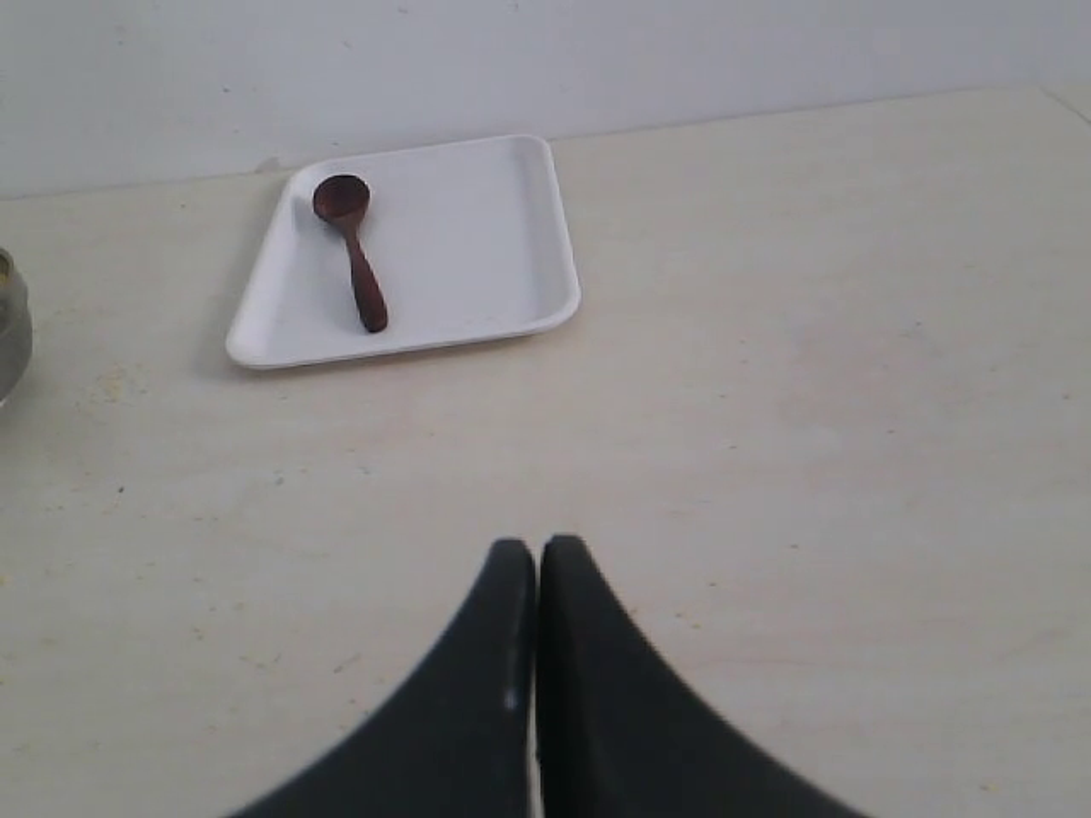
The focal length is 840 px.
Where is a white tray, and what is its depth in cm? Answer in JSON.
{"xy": [467, 247], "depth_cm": 53.6}
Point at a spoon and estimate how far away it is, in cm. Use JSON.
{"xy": [343, 196], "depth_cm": 58.2}
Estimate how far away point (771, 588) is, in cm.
31.2
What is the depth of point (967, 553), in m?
0.316
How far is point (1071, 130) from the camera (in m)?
0.575
